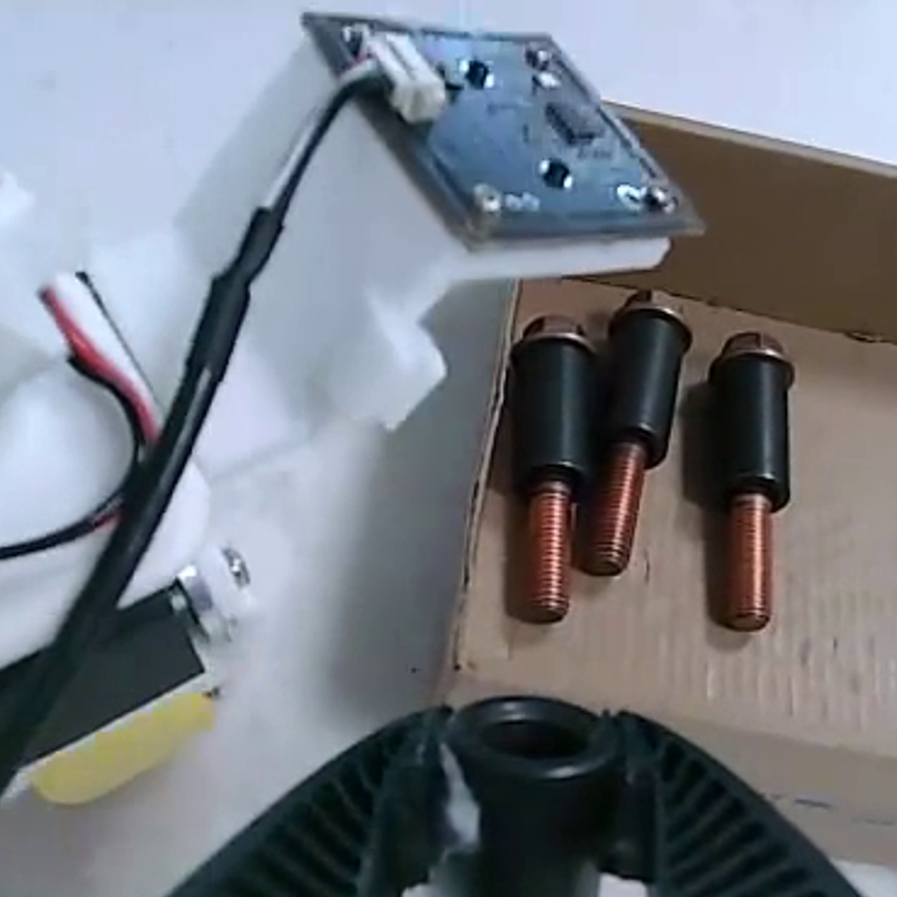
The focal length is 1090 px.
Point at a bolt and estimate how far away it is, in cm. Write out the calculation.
Position in the image: (752, 370)
Endpoints: (720, 482), (788, 482)
Size in pixels = 788 - 720 = 68 px
Physical size: about 1.5 cm
Depth = focal length * physical size / size in pixels = 1090 * 1.5 / 68 = 24.0 cm
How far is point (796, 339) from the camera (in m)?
0.29
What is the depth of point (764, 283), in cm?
27.8
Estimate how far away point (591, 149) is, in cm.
13.0
